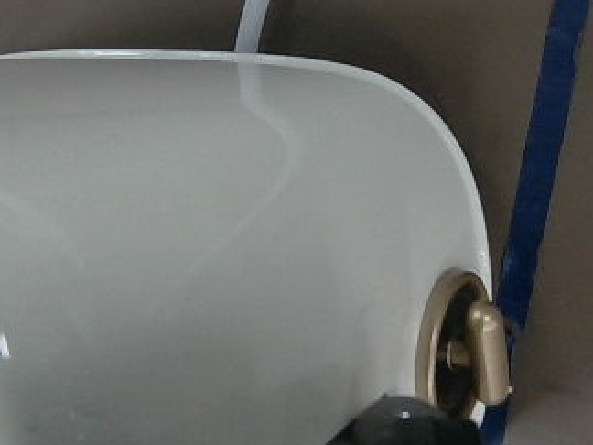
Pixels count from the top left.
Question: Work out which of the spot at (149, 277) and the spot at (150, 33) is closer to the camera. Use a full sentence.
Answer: Of the spot at (149, 277) and the spot at (150, 33), the camera is closer to the spot at (149, 277).

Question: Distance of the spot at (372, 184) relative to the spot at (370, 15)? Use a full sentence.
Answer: distance from the spot at (370, 15) to the spot at (372, 184) is roughly 3 inches

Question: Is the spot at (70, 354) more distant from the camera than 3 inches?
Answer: Yes

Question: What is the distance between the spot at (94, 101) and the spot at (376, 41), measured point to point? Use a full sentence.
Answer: A string stretched from the spot at (94, 101) to the spot at (376, 41) would measure 4 inches.

